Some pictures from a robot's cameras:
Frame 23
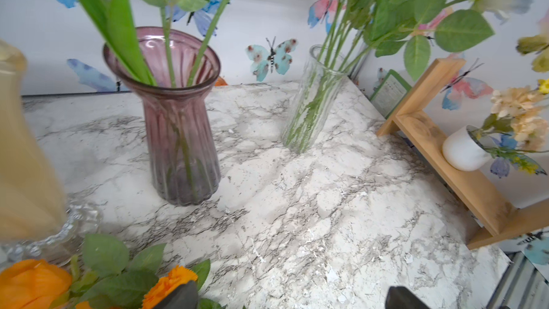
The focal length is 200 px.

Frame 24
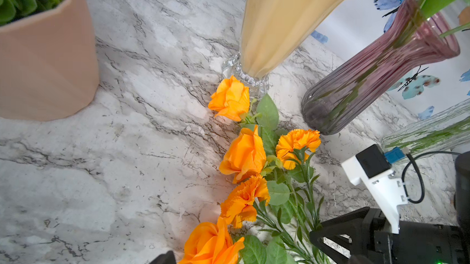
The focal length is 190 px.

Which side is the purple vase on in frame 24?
right
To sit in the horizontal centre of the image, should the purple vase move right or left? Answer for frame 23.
right
